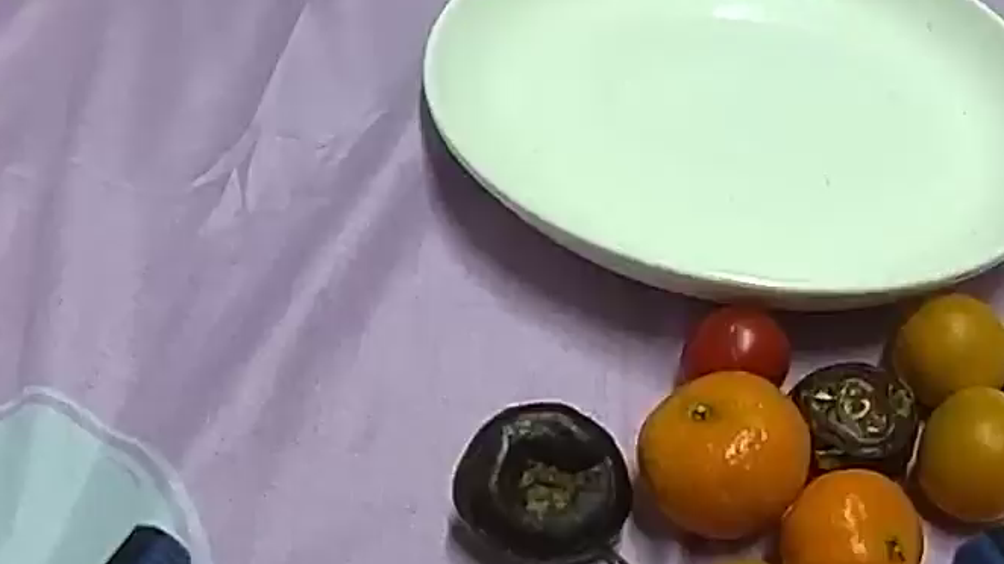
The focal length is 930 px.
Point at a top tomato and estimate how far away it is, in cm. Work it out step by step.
Pixel: (734, 344)
Edge pixels: (686, 342), (790, 347)
Span in the image = sqrt((790 - 686)^2 + (347 - 342)^2) = 104 px
Real span: about 3.0 cm
Distance = focal length * real span / span in the image = 930 * 3.0 / 104 = 26.8 cm
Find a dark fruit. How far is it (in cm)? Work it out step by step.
Pixel: (542, 488)
Edge pixels: (452, 488), (630, 488)
Span in the image = 630 - 452 = 178 px
Real span: about 4.4 cm
Distance = focal length * real span / span in the image = 930 * 4.4 / 178 = 23.0 cm
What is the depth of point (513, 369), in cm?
28.1
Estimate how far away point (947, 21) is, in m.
0.40
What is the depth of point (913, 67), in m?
0.40
